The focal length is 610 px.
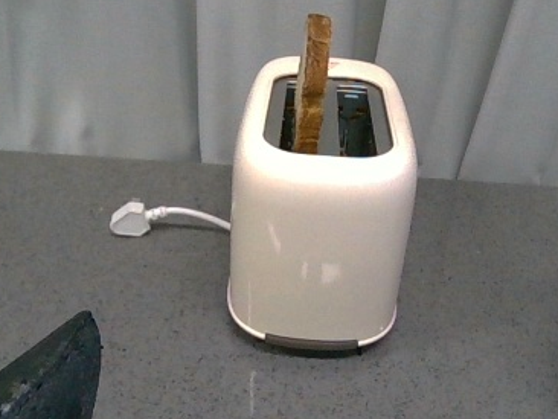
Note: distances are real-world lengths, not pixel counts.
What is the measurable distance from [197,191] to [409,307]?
0.892 ft

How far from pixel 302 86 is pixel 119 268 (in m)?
0.261

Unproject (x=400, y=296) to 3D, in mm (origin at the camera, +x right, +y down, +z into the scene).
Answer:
(107, 77, 535)

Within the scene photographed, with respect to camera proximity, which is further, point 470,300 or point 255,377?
point 470,300

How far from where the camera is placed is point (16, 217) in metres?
0.620

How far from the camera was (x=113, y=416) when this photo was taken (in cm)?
41.5

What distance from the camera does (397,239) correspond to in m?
0.419

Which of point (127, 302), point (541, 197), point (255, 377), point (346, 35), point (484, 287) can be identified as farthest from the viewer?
point (541, 197)

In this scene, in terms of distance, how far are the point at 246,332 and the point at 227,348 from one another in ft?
0.073

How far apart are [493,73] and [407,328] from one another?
29.5cm

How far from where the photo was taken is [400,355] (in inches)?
18.70

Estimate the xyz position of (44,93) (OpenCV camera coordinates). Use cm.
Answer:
(-27.0, -13.3, 70.9)

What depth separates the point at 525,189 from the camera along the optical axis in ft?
2.322

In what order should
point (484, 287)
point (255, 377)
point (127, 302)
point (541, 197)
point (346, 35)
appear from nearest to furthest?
point (255, 377) < point (127, 302) < point (484, 287) < point (346, 35) < point (541, 197)

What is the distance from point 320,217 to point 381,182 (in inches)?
1.79

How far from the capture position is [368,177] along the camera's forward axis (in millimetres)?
390

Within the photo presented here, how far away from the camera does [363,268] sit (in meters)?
0.421

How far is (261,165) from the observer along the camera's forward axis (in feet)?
1.298

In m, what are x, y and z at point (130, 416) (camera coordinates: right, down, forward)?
(-0.102, 0.143, 0.417)

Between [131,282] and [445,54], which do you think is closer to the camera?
[131,282]

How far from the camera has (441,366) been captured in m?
0.466

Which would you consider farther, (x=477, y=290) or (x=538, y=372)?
(x=477, y=290)

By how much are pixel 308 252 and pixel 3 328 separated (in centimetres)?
25.9
